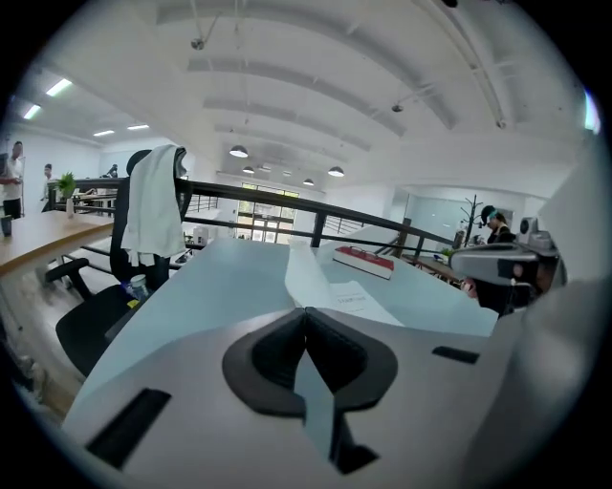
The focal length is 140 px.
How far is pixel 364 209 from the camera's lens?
16.066 ft

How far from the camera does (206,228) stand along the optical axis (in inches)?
225.01

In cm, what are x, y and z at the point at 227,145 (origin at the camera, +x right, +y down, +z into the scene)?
(-308.2, -375.3, 466.2)

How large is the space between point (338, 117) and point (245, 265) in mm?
4625

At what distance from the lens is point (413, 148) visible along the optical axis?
3081 millimetres

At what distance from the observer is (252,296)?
314 millimetres

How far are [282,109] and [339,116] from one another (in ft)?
5.25

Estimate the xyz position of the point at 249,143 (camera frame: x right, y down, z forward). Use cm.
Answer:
(-214.4, -370.2, 468.2)

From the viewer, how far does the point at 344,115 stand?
3.08 m

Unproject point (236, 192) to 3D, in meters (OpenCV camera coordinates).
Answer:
(-0.411, -0.289, 0.792)

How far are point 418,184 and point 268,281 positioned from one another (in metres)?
4.35

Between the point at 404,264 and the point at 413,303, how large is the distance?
573mm

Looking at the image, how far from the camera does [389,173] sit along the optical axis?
153.28 inches

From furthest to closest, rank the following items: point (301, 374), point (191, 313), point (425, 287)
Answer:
1. point (425, 287)
2. point (191, 313)
3. point (301, 374)

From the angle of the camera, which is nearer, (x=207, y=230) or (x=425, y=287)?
(x=425, y=287)

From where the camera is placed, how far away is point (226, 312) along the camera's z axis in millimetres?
243

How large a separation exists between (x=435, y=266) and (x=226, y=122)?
19.453 ft

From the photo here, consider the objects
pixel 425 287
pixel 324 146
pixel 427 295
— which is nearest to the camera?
pixel 427 295

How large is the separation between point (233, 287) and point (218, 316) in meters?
0.10

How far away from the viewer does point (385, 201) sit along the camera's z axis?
4139 millimetres

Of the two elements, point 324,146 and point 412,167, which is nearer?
point 412,167

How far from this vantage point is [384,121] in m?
2.90

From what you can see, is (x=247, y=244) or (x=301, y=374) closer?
(x=301, y=374)
